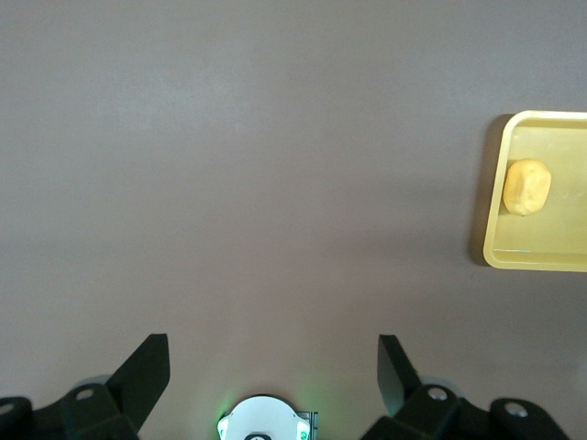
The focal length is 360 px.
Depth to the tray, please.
23.7 inches
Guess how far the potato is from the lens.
21.6 inches
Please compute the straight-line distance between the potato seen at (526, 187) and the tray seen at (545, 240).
4.7 inches
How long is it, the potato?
3.5 inches
